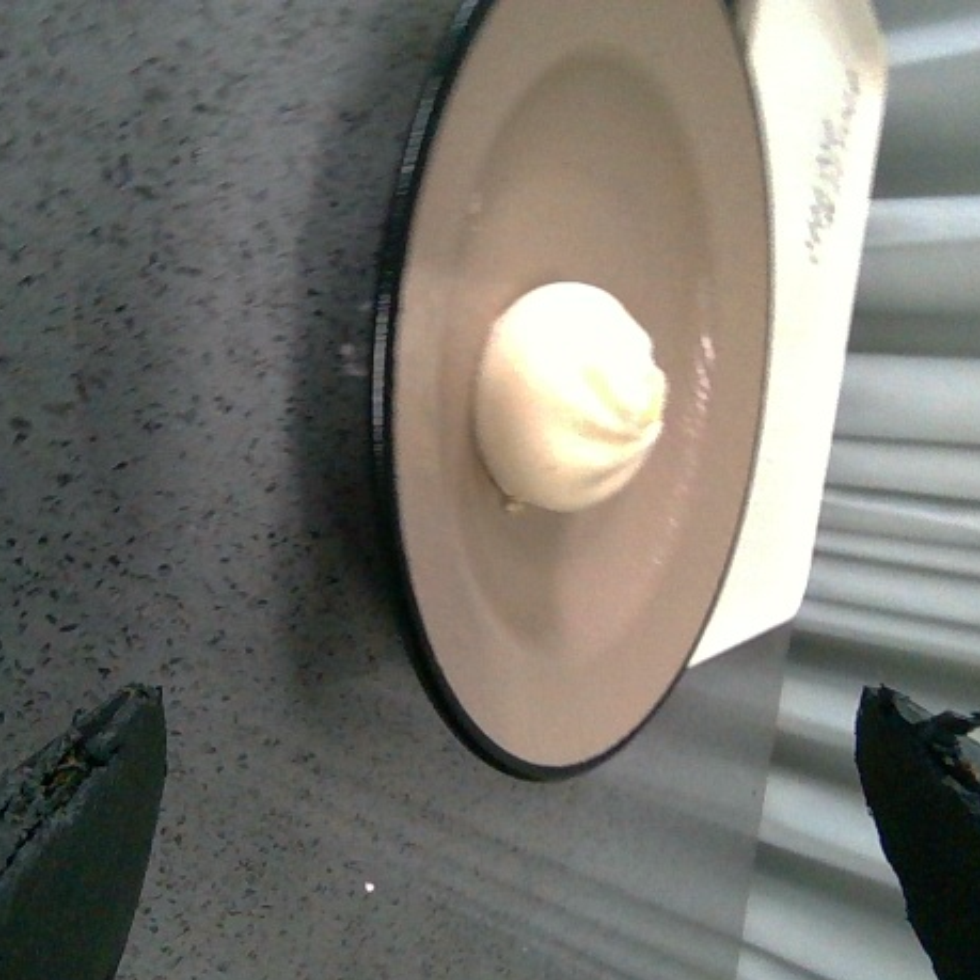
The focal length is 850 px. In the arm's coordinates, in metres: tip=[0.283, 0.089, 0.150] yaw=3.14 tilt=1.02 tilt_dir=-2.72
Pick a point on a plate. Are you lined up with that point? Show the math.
Plate: at (583, 148)
Spot straight below the gripper: (31, 592)
Offset right in the picture ≈ 0.149 m
Offset up in the picture ≈ 0.104 m
Picture right, in the arm's axes = (cos(yaw), sin(yaw)) = (cos(3.14), sin(3.14)) = (-1.000, 0.002)
Picture up, in the arm's axes = (-sin(yaw), cos(yaw)) = (-0.002, -1.000)
Move = offset right × picture right + offset up × picture up = 0.149 × (-1.000, 0.002) + 0.104 × (-0.002, -1.000) = (-0.149, -0.104) m
Target = tip + move = (0.283, 0.089) + (-0.149, -0.104) = (0.134, -0.015) m
Length of the move = √((-0.149)² + (-0.104)²) = 0.182 m
Lined up (within 0.02 m)? 0.182 ≥ 0.02, so no
